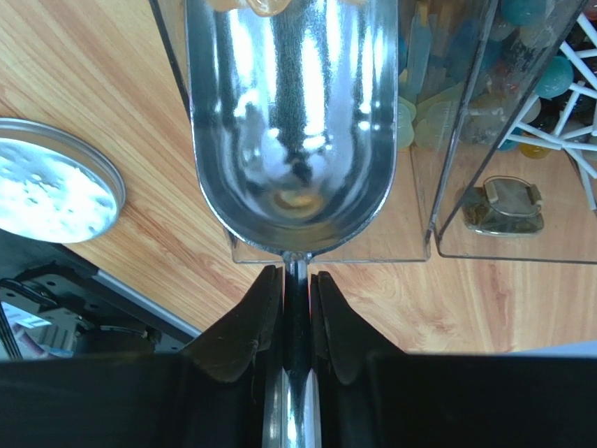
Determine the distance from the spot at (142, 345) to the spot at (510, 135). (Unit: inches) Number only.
12.1
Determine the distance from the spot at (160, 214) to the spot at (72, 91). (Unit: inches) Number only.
3.6
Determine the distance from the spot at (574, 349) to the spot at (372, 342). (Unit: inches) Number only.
19.0
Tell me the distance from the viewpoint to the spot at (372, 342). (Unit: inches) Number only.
3.3
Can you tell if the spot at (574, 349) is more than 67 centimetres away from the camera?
nope
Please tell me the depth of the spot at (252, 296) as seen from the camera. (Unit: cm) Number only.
11.0
